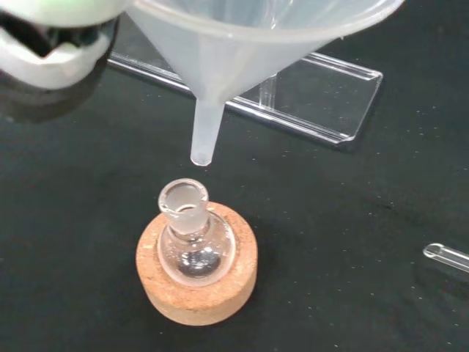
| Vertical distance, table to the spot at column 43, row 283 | 0.0 inches |
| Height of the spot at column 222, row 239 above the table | 1.7 inches |
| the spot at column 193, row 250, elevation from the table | 1.9 inches |
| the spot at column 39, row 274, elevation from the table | 0.0 inches |
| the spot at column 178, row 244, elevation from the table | 2.0 inches |
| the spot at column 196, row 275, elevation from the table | 1.3 inches |
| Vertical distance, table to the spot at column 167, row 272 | 1.2 inches |
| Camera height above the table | 11.5 inches |
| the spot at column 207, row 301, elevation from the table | 1.1 inches |
